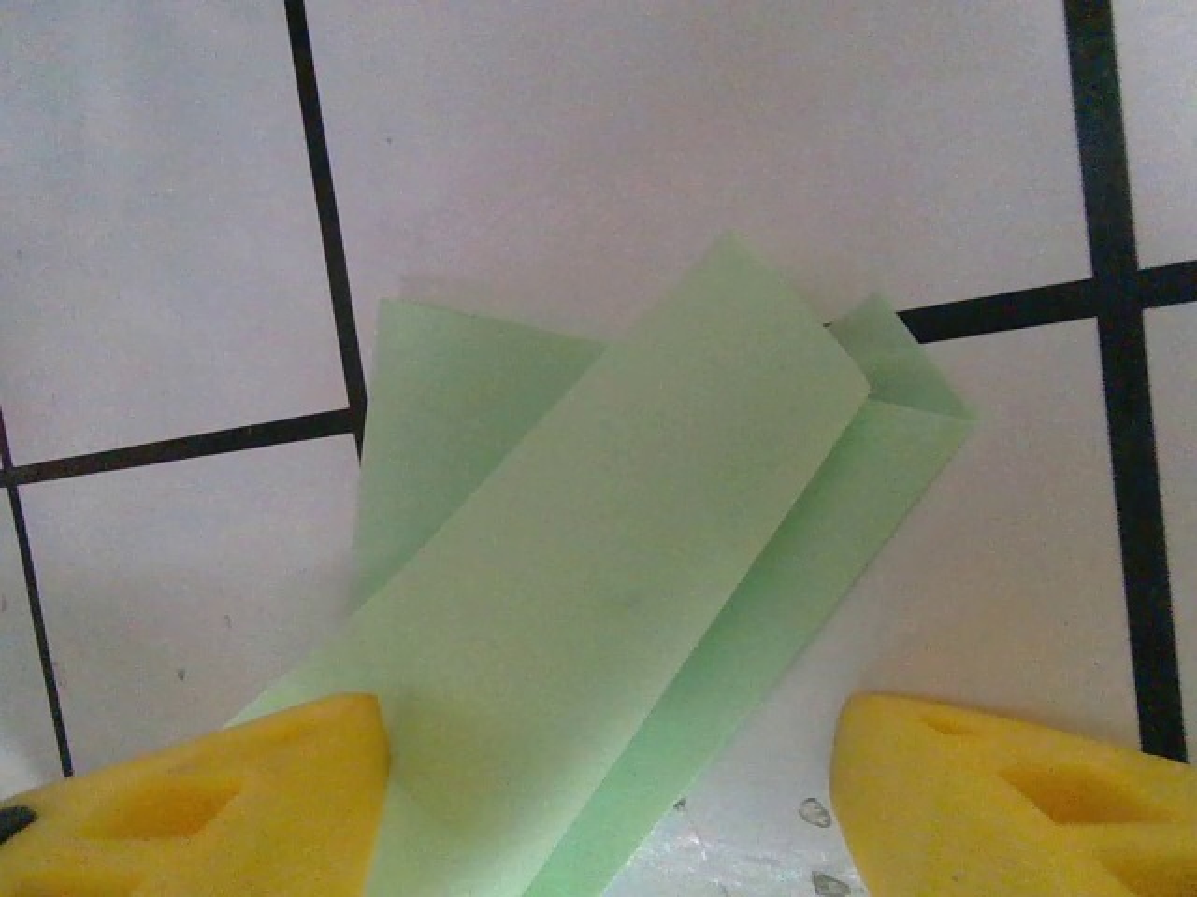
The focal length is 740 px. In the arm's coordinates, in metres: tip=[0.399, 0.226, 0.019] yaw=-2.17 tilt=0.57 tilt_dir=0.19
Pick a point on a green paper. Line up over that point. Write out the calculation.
Green paper: at (618, 617)
Where the gripper would land: (618, 724)
Gap right in the picture ≈ 0.000 m
Gap up in the picture ≈ 0.014 m
Picture right, in the arm's axes = (cos(yaw), sin(yaw)) = (cos(-2.17), sin(-2.17)) = (-0.564, -0.826)
Picture up, in the arm's axes = (-sin(yaw), cos(yaw)) = (0.826, -0.564)
Move = gap right * picture right + gap up * picture up = 0.000 * (-0.564, -0.826) + 0.014 * (0.826, -0.564) = (0.012, -0.008) m
New position = tip + move = (0.399, 0.226) + (0.012, -0.008) = (0.411, 0.218) m
Length of the move = sqrt(0.012^2 + (-0.008)^2) = 0.014 m
Lined up before the move (within 0.02 m)? 0.014 < 0.02, so yes
